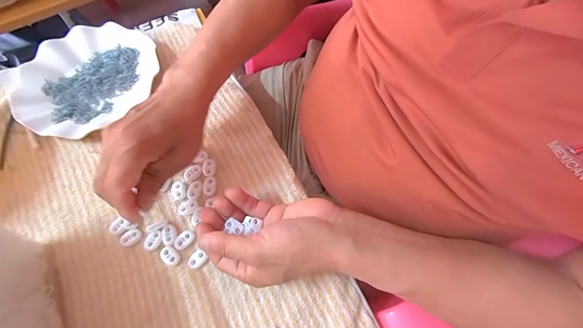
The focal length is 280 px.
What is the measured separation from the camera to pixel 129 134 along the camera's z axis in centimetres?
22.3

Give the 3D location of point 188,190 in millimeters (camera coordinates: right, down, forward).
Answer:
(-120, 31, 328)

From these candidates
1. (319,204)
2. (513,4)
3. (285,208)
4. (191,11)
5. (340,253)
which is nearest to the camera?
(513,4)

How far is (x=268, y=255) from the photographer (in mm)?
224

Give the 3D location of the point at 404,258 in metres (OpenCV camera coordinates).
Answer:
(0.096, 0.079, 0.239)

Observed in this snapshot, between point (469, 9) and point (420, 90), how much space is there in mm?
65

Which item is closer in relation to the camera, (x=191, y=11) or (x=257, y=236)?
(x=257, y=236)

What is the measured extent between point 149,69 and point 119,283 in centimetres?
27.7

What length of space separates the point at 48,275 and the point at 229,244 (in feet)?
0.68

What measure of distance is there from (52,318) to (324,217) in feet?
0.89

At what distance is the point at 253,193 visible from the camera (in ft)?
1.06

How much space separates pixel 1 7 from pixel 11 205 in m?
0.36

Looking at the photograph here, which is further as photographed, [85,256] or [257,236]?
[85,256]

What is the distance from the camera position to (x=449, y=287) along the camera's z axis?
236mm

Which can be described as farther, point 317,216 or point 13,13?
point 13,13

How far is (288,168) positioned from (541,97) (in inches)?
9.23

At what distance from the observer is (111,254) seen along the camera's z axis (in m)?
0.31

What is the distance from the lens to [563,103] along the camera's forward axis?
0.17 m

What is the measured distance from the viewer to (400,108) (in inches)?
9.85

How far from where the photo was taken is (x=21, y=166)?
1.162ft

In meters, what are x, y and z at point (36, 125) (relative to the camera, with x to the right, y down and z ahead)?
(-0.317, -0.048, 0.352)

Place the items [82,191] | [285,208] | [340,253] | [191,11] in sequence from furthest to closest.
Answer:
[191,11], [82,191], [285,208], [340,253]

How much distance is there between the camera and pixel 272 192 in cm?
32.5
